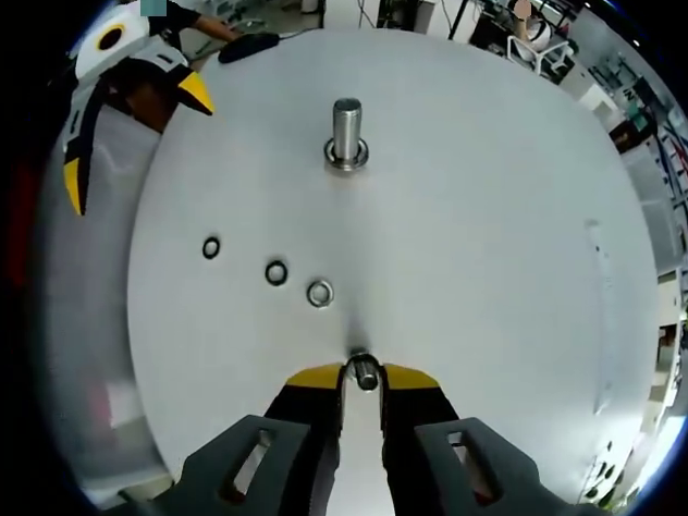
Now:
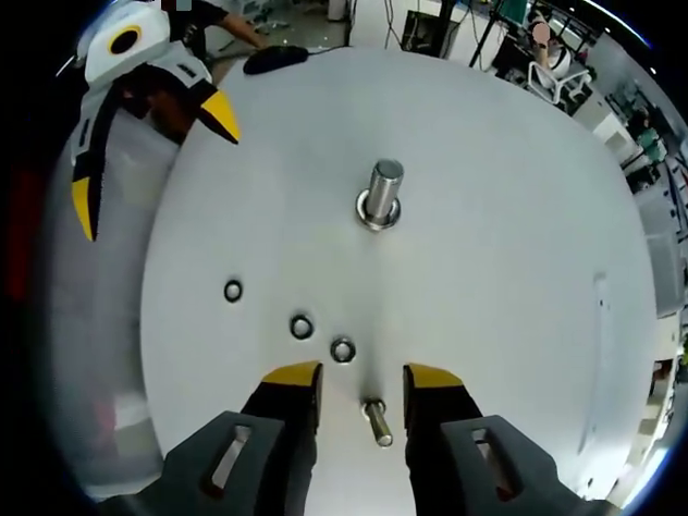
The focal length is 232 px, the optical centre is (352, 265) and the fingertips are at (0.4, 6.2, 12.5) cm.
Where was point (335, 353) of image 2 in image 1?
[312, 297]
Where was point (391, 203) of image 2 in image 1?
[357, 143]
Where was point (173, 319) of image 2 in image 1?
[157, 288]
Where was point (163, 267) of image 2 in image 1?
[148, 240]
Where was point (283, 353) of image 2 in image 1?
[260, 302]
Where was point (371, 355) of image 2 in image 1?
[351, 301]
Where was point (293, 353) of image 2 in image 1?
[269, 301]
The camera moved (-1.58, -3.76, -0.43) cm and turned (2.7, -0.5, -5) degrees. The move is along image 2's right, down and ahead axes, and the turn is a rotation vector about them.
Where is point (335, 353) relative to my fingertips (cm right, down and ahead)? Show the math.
Same point in image 1: (312, 297)
Lens distortion: too large to triangulate
Depth by eye ≈ 16.2 cm
Right of the camera ≈ -1.2 cm
Down from the camera ≈ 6.6 cm
Offset = (right, down, depth) − fingertips = (-1.2, 6.6, 16.2) − (0.4, 6.2, 12.5) = (-1.6, 0.4, 3.7) cm
Would the fingertips close on that exact spot? no
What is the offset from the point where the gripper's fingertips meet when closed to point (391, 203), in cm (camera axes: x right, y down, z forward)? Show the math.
Same point in image 1: (357, 143)
Lens distortion: too large to triangulate
Depth by eye ≈ 15.5 cm
Right of the camera ≈ 2.7 cm
Down from the camera ≈ -4.3 cm
Offset = (right, down, depth) − fingertips = (2.7, -4.3, 15.5) − (0.4, 6.2, 12.5) = (2.3, -10.5, 3.0) cm
Would the fingertips close on that exact spot? no
